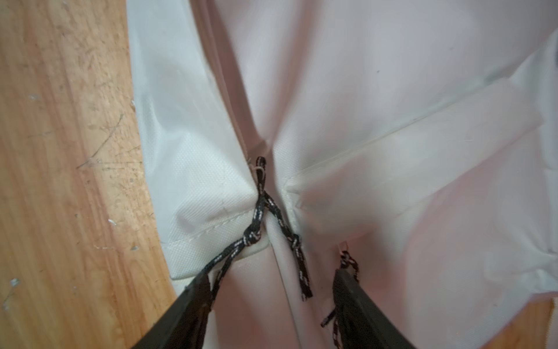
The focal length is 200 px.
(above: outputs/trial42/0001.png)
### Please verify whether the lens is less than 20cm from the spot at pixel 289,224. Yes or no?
Yes.

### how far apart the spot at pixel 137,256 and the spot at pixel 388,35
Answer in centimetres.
I'd say 20.0cm.

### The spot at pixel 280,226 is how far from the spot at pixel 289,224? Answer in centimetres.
Straight line: 1.0cm.

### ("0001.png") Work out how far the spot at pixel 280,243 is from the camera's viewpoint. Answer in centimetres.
Its depth is about 11.9cm.

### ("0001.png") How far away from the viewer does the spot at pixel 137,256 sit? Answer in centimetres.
That's 12.0cm.

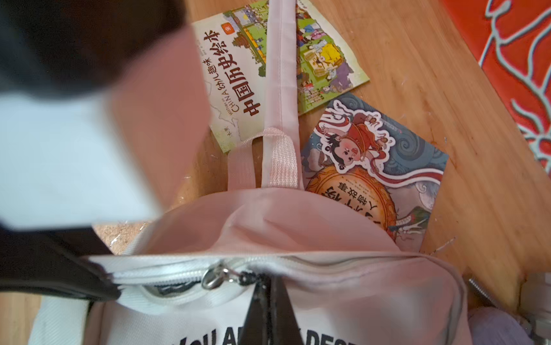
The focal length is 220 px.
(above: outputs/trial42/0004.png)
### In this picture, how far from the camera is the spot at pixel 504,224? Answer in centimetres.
I'd say 29.2cm.

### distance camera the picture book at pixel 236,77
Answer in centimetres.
28.3cm or so.

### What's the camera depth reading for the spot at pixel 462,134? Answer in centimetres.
32.3cm.

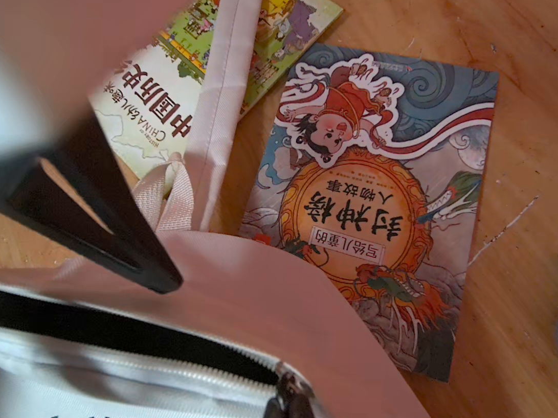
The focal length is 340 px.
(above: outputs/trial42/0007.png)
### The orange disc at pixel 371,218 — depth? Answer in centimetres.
About 26.6cm.

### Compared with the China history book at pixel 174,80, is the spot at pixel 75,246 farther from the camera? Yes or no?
No.

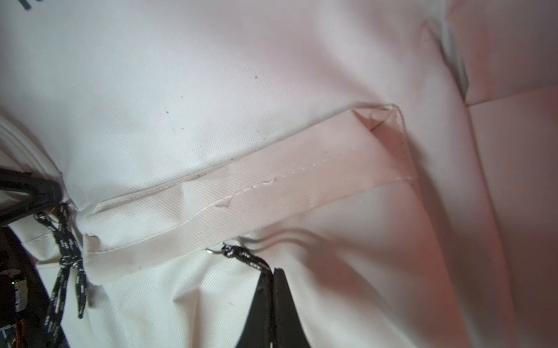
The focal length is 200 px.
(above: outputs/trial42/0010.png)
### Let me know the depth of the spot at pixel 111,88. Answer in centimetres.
It's about 11.4cm away.

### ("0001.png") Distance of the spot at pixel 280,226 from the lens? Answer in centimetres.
The camera is 11.8cm from the spot at pixel 280,226.

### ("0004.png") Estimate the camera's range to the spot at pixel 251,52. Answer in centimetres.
It's 29.7cm away.

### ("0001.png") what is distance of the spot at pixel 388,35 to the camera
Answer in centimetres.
Estimated at 12.0cm.

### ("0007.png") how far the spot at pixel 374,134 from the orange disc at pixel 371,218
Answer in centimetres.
That's roughly 6.7cm.

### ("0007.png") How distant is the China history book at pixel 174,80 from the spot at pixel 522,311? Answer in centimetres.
That's roughly 33.6cm.

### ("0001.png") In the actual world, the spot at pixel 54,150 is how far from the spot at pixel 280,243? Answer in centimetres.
13.2cm or so.

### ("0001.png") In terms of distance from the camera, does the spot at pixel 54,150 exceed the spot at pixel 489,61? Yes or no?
No.

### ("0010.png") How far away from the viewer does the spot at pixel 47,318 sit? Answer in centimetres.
Depth: 15.0cm.

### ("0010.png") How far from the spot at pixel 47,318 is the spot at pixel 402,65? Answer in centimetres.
About 28.5cm apart.

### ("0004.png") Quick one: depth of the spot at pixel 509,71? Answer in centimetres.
The depth is 35.9cm.

